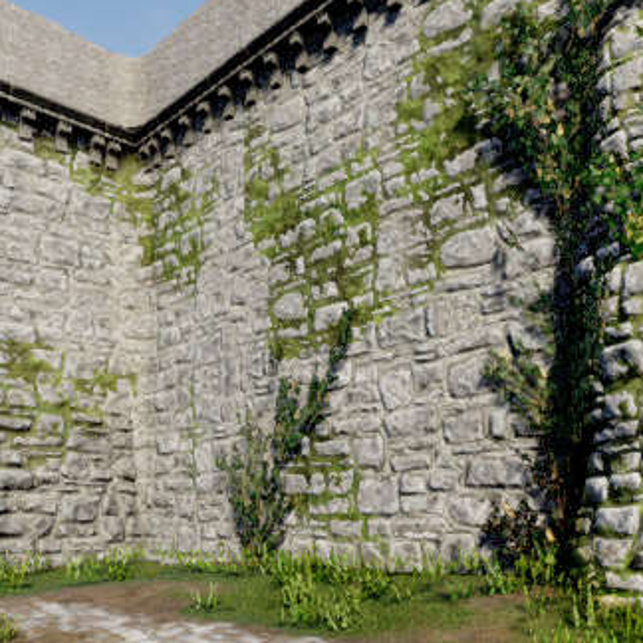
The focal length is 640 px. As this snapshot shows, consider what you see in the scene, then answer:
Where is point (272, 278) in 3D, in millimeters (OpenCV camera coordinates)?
(-1087, -1003, 16037)

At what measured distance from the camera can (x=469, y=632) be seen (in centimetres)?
759

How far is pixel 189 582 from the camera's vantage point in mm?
12177

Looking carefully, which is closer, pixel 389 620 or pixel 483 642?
pixel 483 642

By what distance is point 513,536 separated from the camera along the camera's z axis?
9896 mm

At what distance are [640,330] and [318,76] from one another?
1074 centimetres

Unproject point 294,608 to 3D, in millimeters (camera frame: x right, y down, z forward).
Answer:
(-384, 4704, 10218)

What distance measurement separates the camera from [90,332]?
1966 cm

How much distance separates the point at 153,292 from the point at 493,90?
40.6ft

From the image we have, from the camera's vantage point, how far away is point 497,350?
11012mm

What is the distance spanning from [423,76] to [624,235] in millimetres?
6371

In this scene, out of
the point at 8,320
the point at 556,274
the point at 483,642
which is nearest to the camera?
the point at 483,642

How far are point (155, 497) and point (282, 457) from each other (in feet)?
18.3

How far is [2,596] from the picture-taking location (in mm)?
12379

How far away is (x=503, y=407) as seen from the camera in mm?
10732

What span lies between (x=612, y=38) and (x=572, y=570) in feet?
27.3

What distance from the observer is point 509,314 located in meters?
10.9

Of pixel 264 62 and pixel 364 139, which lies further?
pixel 264 62

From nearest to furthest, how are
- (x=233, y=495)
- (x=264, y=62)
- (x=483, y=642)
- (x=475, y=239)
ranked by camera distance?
(x=483, y=642) → (x=475, y=239) → (x=233, y=495) → (x=264, y=62)

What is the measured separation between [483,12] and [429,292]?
5.55m

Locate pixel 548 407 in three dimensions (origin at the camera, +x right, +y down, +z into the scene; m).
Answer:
(3.79, 1.44, 10.03)

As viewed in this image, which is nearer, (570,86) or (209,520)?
(570,86)

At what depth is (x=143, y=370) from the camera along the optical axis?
781 inches
